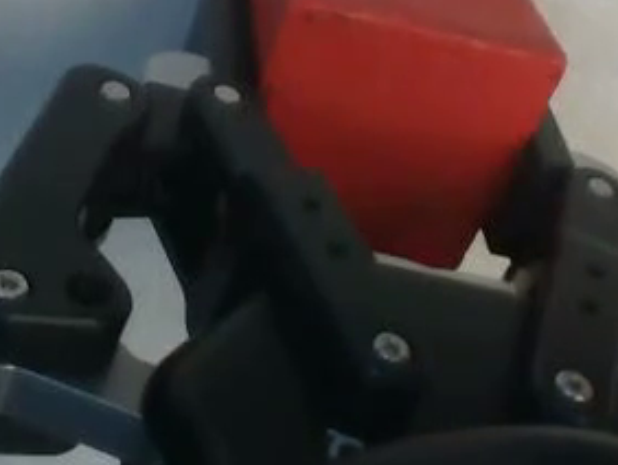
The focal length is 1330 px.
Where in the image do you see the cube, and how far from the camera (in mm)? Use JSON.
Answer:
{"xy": [395, 84], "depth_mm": 221}

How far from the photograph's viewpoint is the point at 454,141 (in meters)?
0.228

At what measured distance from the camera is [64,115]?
0.625ft

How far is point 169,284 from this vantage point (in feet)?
1.037

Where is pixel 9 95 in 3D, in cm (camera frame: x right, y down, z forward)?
(-6.3, -2.9, 27.8)

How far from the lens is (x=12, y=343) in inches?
5.98

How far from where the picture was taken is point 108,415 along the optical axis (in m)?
0.155

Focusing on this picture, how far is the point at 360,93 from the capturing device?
0.221 meters

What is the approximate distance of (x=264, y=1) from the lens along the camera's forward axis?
230 mm

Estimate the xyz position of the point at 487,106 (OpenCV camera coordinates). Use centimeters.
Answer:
(2.9, -2.1, 22.4)

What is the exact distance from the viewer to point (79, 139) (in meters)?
0.186
